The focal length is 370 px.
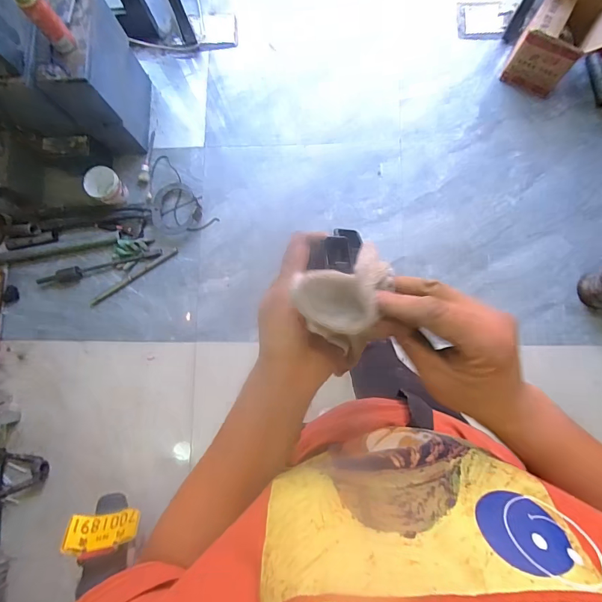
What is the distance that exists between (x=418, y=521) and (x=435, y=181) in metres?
1.402

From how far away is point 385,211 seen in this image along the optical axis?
1.425 m

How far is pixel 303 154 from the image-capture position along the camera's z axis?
1458mm

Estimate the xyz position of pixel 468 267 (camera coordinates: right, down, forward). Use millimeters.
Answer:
(635, -127, 1411)

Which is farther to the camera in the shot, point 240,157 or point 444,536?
point 240,157

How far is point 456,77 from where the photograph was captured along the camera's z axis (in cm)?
143.9

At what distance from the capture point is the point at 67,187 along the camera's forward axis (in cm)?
140.4

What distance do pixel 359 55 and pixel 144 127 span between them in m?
0.911

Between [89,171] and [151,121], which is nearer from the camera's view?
[89,171]

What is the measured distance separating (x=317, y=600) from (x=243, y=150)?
147.4cm

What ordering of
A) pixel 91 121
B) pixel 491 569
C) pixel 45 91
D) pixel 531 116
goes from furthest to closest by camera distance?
1. pixel 531 116
2. pixel 91 121
3. pixel 45 91
4. pixel 491 569

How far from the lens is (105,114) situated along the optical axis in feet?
4.012

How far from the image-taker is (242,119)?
1.444 m

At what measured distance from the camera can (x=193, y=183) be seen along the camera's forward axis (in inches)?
57.43

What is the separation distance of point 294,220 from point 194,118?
82.8cm

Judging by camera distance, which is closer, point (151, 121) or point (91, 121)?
point (91, 121)

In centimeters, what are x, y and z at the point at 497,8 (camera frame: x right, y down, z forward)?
(75.5, -112.8, 142.2)

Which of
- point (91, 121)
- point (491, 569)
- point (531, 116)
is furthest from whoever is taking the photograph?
point (531, 116)

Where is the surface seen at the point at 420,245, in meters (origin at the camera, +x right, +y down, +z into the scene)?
(0.454, -0.214, 1.416)

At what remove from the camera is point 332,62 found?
1.496 m

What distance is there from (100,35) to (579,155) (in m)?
1.692

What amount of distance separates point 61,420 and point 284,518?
1.511 m

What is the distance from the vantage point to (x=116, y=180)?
1372 mm
